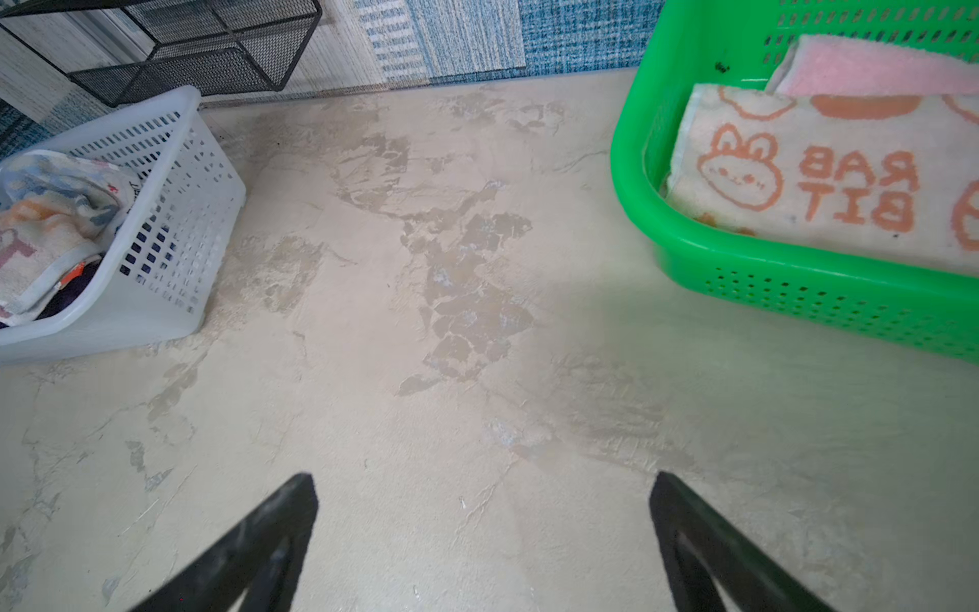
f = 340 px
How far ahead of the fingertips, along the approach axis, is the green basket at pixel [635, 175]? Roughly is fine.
12 centimetres
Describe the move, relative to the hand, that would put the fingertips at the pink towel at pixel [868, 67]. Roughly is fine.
27 centimetres to the right, then 12 centimetres up, then 21 centimetres forward
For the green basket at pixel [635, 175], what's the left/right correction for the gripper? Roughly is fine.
8 centimetres to the right
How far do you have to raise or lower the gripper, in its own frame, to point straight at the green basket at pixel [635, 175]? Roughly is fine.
6 centimetres up
